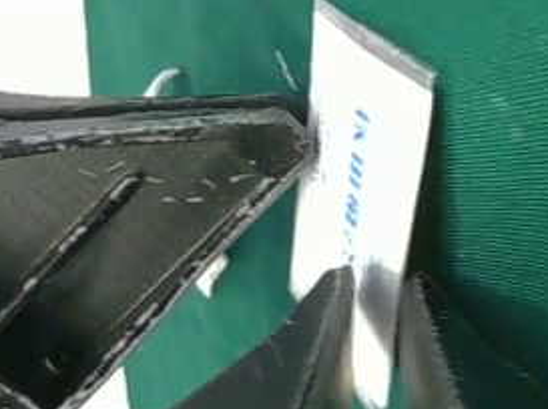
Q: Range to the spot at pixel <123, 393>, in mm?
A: ~471 millimeters
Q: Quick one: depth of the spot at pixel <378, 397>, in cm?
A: ~16.0 centimeters
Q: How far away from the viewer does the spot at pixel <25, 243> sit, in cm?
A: ~16.7 centimeters
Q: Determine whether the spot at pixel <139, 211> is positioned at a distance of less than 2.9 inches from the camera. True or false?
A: False
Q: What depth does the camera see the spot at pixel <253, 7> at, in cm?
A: ~18.3 centimeters
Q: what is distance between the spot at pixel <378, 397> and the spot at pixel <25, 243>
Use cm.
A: ~7.8 centimeters
